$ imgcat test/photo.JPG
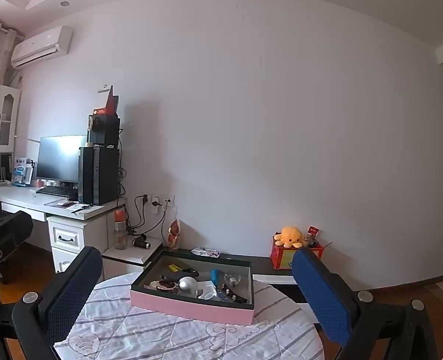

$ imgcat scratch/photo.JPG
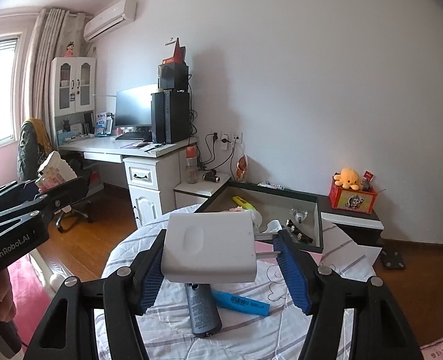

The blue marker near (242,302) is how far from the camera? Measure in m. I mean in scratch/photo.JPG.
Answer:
0.25
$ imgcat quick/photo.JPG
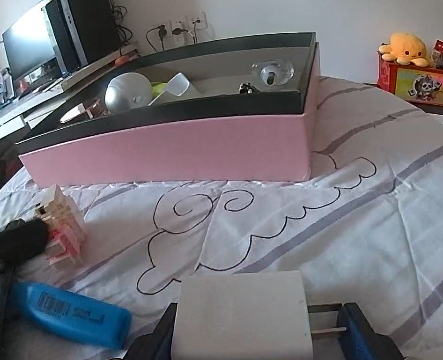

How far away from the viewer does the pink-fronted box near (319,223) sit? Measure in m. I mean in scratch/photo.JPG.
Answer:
0.39
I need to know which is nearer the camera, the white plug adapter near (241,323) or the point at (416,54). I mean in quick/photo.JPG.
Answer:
white plug adapter near (241,323)
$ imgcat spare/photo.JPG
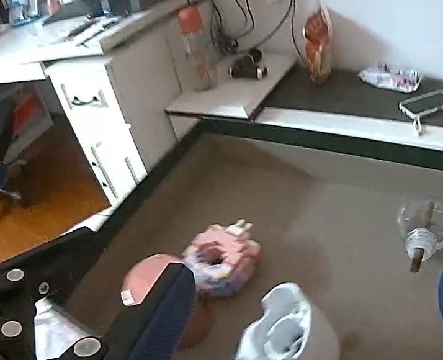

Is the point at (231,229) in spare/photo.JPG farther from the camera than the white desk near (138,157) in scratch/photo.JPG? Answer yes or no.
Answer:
no
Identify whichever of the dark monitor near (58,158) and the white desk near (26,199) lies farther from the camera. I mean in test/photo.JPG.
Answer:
dark monitor
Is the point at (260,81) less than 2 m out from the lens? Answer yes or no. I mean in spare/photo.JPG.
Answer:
yes
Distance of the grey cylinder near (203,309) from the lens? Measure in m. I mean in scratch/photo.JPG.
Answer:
0.23
